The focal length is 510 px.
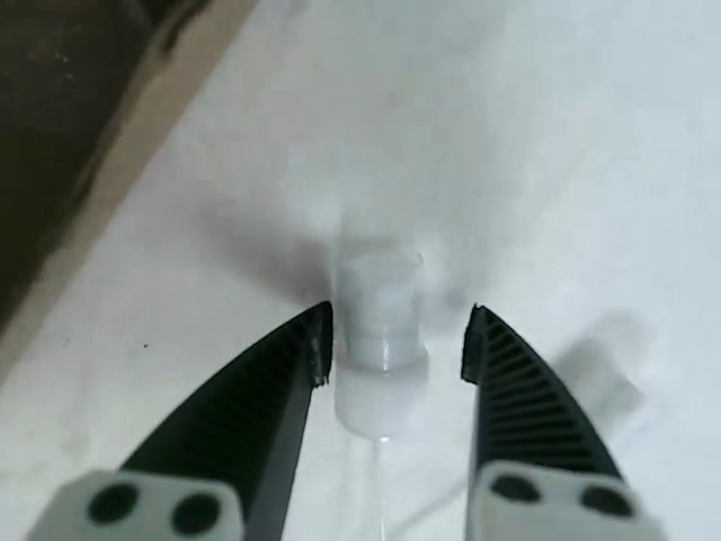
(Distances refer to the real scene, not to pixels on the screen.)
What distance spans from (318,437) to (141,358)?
2.29 inches

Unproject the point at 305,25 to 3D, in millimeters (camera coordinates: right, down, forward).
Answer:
(-15, -56, 117)

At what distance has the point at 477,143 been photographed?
125mm

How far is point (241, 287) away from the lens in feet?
0.461

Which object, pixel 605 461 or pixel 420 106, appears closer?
pixel 605 461

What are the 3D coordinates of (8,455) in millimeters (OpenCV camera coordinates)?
(-115, 59, 160)

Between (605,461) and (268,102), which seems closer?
(605,461)

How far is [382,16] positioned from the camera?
11.5cm

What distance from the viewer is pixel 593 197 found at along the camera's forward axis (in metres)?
0.133

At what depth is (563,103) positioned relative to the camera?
122 mm

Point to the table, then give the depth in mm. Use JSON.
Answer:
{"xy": [541, 134], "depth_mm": 125}

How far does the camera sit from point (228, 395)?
0.104m

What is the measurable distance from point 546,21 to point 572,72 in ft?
0.043

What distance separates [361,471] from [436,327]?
0.188 ft

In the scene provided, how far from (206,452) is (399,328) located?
6.1cm

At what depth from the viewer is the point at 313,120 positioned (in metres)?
0.125

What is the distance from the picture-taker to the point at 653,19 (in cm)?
11.7
